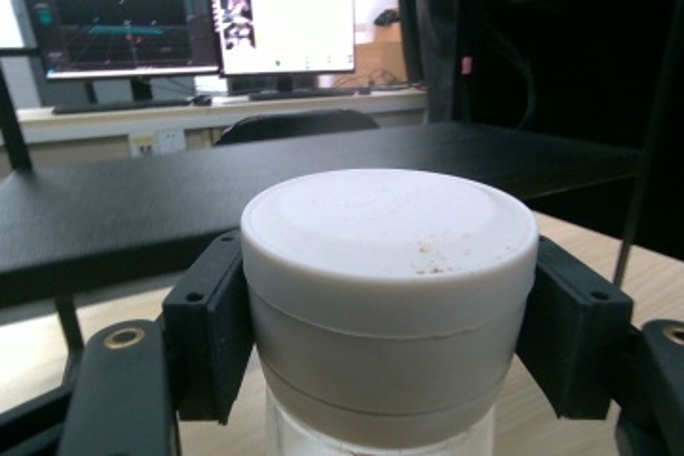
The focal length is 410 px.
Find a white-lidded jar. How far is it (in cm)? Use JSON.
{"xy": [390, 285], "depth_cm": 6.1}
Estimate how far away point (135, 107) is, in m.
1.36
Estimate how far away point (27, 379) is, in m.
0.32
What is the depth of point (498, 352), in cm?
7.3
